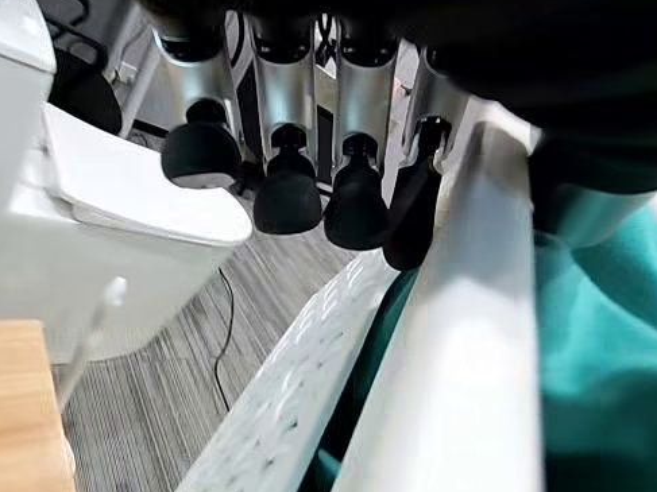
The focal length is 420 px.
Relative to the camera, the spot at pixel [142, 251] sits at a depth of 78.3 centimeters.
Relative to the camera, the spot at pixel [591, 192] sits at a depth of 9.3 centimeters.
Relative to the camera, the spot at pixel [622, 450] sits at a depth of 9.9 centimeters.
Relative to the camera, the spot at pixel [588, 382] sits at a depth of 10.7 centimeters.
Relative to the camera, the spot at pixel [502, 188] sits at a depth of 9.2 centimeters.
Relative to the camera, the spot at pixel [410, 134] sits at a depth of 10.7 centimeters.
